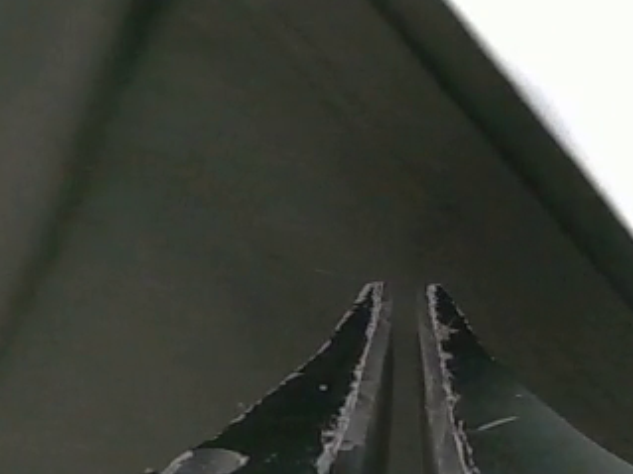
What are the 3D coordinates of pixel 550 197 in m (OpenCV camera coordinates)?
(0.045, -0.008, 0.145)

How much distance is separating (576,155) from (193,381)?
0.116 metres

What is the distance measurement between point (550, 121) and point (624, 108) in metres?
0.013

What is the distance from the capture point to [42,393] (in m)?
0.236

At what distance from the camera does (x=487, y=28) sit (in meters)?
0.144

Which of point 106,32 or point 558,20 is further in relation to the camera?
point 106,32

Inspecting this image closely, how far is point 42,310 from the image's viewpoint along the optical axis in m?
0.226

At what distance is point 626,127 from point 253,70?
0.078m

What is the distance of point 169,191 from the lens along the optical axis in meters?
0.192

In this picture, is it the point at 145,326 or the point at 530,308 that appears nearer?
the point at 530,308

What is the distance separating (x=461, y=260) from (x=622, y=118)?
0.042 meters

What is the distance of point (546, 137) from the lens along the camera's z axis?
143mm

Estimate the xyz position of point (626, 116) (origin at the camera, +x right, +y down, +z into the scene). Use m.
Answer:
(0.055, -0.022, 0.135)

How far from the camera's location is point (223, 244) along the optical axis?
188mm

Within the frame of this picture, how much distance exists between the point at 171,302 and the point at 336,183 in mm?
60

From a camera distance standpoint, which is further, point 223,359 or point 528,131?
point 223,359

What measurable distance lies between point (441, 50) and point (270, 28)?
0.038 meters

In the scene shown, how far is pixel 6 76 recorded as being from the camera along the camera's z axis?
0.206 metres

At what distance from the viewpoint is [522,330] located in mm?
155

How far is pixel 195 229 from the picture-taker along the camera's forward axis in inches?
7.52

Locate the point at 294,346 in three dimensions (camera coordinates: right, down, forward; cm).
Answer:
(-0.5, 2.6, 18.6)
